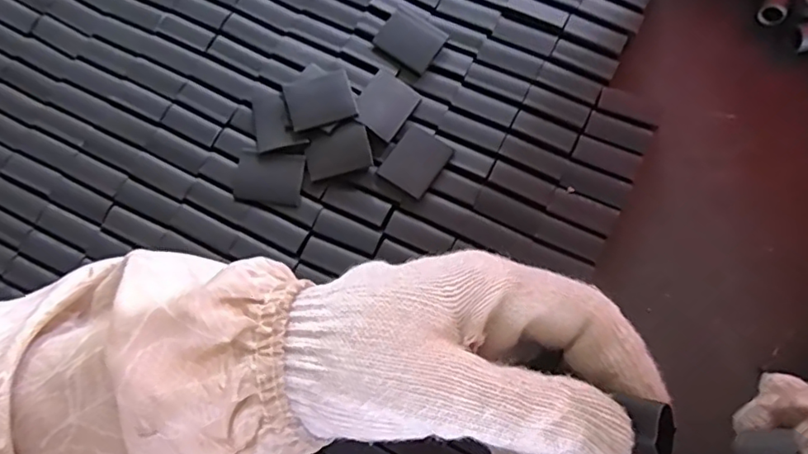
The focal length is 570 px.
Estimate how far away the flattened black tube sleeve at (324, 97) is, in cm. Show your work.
Edge pixels: (287, 111), (353, 93)
Physical size ≈ 3.4 cm
Apparent size = √((353 - 287)² + (111 - 93)²) = 68 px
Depth = focal length × physical size / apparent size = 570 × 3.4 / 68 = 28.5 cm
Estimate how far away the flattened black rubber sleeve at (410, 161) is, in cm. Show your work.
Edge pixels: (433, 133), (396, 187)
Physical size ≈ 3.2 cm
Apparent size = √((433 - 396)² + (187 - 133)²) = 65 px
Depth = focal length × physical size / apparent size = 570 × 3.2 / 65 = 28.1 cm
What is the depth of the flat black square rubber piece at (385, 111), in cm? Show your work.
Edge pixels: (402, 80), (367, 129)
Physical size ≈ 3.0 cm
Apparent size = √((402 - 367)² + (129 - 80)²) = 60 px
Depth = focal length × physical size / apparent size = 570 × 3.0 / 60 = 28.5 cm
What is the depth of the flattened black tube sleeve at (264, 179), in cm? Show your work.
Edge pixels: (231, 179), (302, 179)
Physical size ≈ 3.5 cm
Apparent size = 302 - 231 = 71 px
Depth = focal length × physical size / apparent size = 570 × 3.5 / 71 = 28.1 cm
